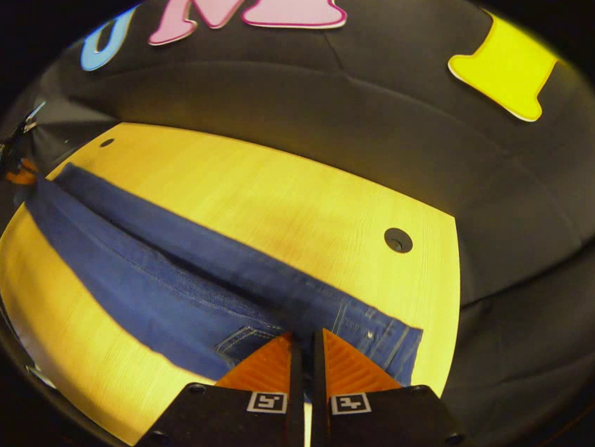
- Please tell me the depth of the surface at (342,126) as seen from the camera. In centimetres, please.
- roughly 34.7 centimetres
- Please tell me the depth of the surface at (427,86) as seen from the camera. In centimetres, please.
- roughly 22.8 centimetres
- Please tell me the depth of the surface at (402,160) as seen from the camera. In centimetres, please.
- roughly 35.3 centimetres
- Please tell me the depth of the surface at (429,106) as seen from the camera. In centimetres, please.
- roughly 25.4 centimetres
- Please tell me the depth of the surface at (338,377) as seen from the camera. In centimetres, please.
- roughly 7.7 centimetres
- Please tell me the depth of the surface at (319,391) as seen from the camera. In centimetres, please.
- roughly 6.7 centimetres
